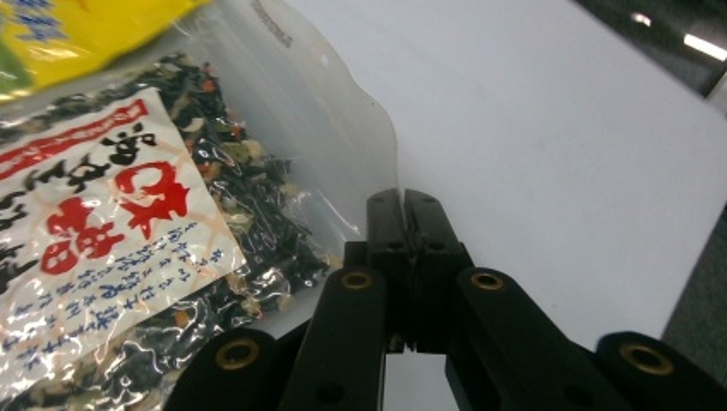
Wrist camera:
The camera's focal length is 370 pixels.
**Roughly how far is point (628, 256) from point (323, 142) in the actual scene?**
approximately 19.4 cm

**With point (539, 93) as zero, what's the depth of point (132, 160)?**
approximately -8.3 cm

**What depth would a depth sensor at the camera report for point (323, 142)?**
approximately 20.7 cm

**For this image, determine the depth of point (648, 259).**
approximately 22.4 cm

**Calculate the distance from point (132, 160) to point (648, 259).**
approximately 28.9 cm

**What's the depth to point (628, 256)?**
approximately 22.3 cm

